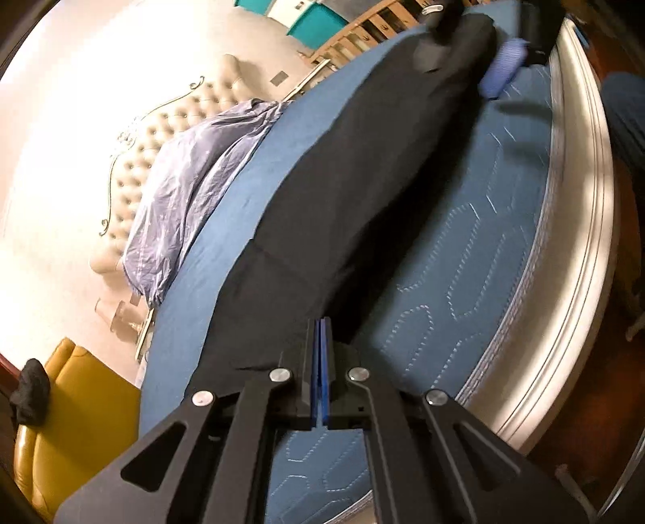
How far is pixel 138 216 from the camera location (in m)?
1.213

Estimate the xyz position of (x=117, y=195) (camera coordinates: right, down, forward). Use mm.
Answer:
(-1566, -533, 1367)

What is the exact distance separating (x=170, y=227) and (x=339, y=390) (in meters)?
1.451

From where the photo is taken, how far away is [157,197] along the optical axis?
115.4 cm

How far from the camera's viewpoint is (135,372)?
1.421m

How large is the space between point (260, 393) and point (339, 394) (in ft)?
0.079

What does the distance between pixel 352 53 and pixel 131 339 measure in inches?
115.48

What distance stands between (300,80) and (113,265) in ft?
7.181

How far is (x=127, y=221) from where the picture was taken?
1458mm

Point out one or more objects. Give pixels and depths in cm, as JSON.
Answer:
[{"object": "crumpled purple sheet", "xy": [193, 181], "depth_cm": 114.9}]

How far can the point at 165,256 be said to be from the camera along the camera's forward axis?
123.3 centimetres

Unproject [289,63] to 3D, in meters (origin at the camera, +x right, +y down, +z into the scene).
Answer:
(-0.289, -1.756, 1.631)

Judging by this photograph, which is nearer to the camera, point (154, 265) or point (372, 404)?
point (372, 404)

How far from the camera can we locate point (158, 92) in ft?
4.131

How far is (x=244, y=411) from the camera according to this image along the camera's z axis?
0.058m

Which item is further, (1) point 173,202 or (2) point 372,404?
(1) point 173,202

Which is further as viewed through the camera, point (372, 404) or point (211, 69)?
point (211, 69)

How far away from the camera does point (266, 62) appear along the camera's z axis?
5.100 ft
